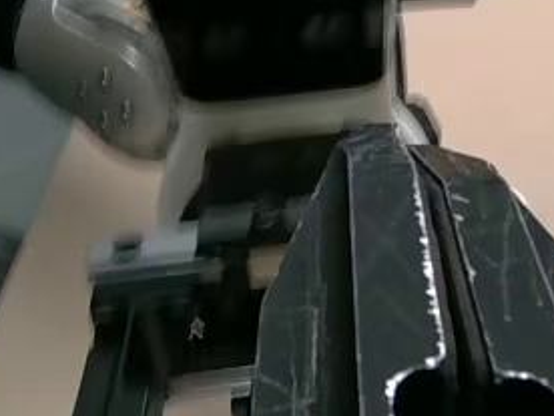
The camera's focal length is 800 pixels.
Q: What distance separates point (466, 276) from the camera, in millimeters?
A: Depth: 68 millimeters.
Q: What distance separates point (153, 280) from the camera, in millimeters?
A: Depth: 145 millimeters.
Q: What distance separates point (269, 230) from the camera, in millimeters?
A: Depth: 148 millimeters.
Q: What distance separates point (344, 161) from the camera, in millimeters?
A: Depth: 81 millimeters.
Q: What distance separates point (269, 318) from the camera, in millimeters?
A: Depth: 67 millimeters.
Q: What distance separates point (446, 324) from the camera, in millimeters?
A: Depth: 63 millimeters.
